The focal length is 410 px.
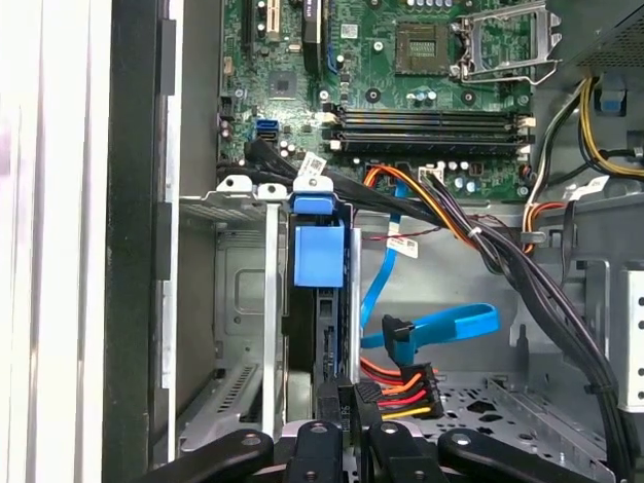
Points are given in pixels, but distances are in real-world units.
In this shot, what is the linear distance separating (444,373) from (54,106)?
1.304 feet

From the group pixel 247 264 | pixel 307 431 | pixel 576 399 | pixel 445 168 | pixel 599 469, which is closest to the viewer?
pixel 307 431

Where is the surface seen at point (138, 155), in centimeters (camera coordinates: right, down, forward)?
(-7.3, -3.4, 16.3)

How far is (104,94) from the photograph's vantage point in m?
0.342

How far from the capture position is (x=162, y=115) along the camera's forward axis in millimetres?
167

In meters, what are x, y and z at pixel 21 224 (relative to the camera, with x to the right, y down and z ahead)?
(-0.253, -0.014, 0.339)

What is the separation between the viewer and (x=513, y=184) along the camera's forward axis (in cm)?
32.0

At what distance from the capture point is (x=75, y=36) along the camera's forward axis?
34.4cm

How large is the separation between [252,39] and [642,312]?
1.002 ft

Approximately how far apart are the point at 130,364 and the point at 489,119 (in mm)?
293

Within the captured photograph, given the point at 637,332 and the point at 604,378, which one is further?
the point at 604,378

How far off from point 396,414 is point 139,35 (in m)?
0.188

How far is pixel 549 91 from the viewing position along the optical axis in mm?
330

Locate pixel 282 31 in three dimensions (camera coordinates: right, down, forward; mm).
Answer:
(-31, -166, 322)

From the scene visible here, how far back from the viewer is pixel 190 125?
238 millimetres

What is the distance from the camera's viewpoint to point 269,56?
0.324 metres

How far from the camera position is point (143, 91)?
163mm

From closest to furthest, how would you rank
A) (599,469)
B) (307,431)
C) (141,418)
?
(307,431) < (141,418) < (599,469)

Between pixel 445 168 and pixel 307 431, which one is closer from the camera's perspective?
pixel 307 431

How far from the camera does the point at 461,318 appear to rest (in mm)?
197

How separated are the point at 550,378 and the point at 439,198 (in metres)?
0.156

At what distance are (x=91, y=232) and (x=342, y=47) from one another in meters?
0.256

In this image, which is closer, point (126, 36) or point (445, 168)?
point (126, 36)
